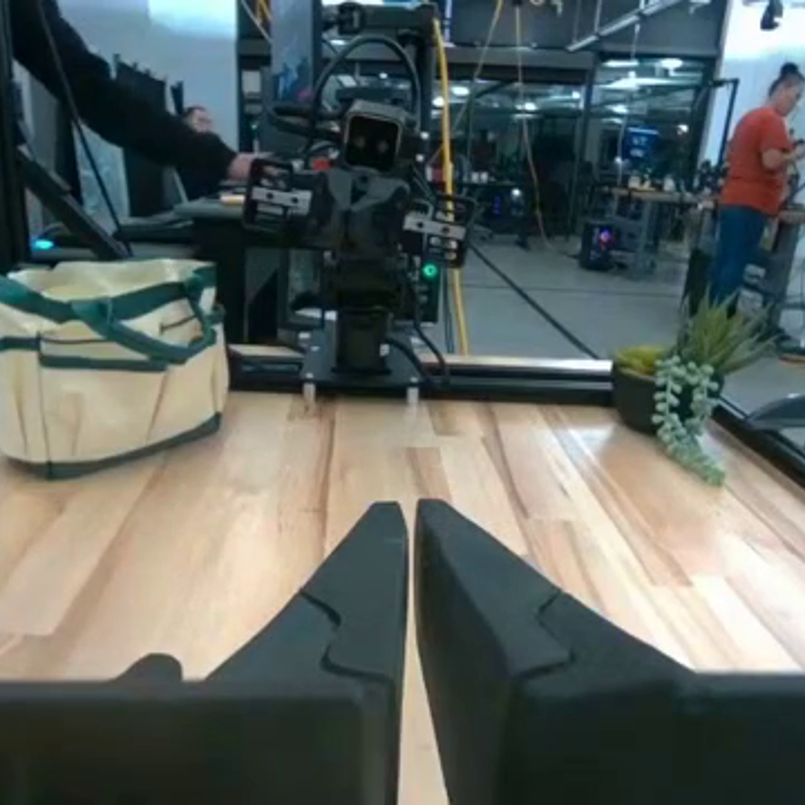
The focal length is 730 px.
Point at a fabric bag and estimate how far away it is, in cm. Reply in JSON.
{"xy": [103, 365], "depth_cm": 52.1}
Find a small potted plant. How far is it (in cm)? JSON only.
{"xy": [669, 379], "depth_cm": 65.5}
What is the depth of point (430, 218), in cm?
57.5
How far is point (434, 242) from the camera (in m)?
0.582
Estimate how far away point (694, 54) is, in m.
5.497
